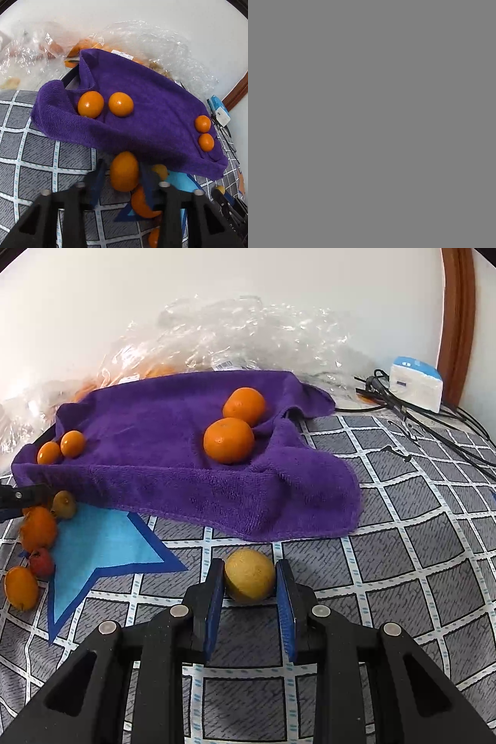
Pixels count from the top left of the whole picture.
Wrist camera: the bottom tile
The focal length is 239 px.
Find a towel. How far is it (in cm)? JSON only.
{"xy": [176, 474], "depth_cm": 13.4}
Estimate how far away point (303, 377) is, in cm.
31.1
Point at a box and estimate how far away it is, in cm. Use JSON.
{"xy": [416, 383], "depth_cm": 25.7}
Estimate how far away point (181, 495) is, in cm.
14.2
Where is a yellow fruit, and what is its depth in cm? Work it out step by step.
Location: (250, 573)
Edges: (224, 575), (275, 574)
Span in the image = sqrt((275 - 224)**2 + (575 - 574)**2) = 51 px
Physical span ~ 2.3 cm
Depth = focal length * physical span / span in the image = 239 * 2.3 / 51 = 10.8 cm
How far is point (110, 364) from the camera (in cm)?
33.1
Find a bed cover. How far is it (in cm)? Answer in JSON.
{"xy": [418, 551], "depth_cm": 12.3}
